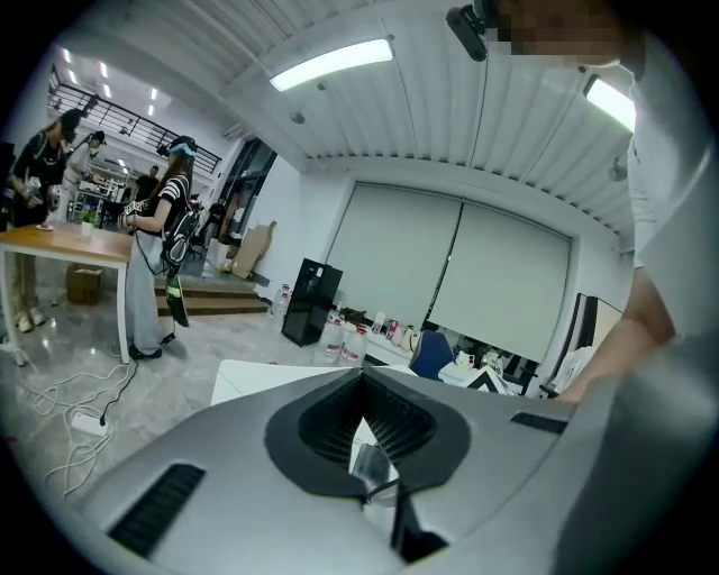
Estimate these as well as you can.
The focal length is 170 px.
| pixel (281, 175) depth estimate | 3.24 metres |
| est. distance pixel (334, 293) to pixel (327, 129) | 2.45 metres |
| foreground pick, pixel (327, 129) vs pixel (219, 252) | pixel (327, 129) |
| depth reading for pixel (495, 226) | 1.96 metres |
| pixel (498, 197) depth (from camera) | 1.74 metres |
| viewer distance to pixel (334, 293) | 2.28 metres |
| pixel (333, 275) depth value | 2.12 metres |
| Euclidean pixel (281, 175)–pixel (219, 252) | 2.17 metres |
